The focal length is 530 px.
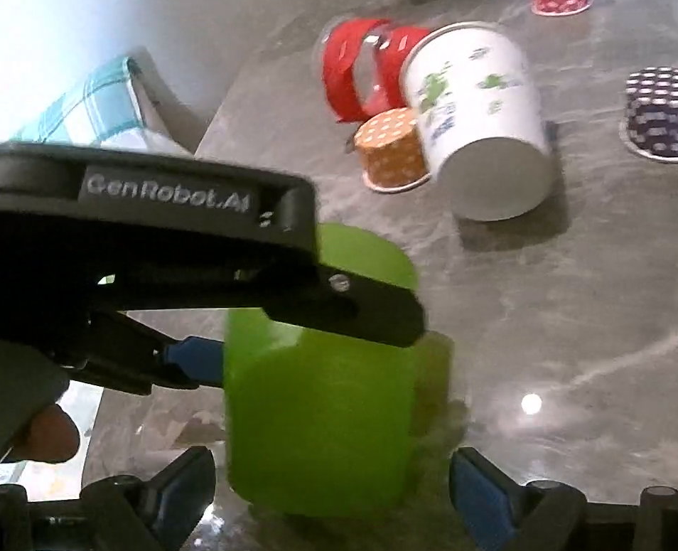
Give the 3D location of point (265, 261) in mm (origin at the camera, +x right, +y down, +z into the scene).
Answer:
(-15, -3, 110)

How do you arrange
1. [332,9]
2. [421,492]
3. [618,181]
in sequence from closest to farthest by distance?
[421,492], [618,181], [332,9]

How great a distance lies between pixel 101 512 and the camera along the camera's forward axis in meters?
0.08

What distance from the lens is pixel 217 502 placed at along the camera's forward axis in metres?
0.20

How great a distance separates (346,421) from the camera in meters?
0.15

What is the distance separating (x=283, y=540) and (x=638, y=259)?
6.94 inches

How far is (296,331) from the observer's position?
5.87 inches

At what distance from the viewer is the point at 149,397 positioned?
0.27m

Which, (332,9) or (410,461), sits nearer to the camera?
(410,461)

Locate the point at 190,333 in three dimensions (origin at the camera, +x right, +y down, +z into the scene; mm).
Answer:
(-83, 31, 287)

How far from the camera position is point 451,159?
20.7 centimetres

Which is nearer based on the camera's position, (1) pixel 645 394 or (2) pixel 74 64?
(1) pixel 645 394

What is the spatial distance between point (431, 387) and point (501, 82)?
0.13 m

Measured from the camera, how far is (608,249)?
0.649 ft

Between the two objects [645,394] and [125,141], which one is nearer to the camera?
[645,394]

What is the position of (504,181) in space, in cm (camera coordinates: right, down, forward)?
(7.0, -4.1, 21.4)

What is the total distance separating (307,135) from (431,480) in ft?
0.90

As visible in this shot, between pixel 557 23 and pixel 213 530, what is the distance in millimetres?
391

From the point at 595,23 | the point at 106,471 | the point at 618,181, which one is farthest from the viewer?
the point at 595,23

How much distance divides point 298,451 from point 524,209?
0.15 meters

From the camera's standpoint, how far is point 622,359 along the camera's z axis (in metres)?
0.17

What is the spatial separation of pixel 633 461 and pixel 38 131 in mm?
1007

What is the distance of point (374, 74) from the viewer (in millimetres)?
294
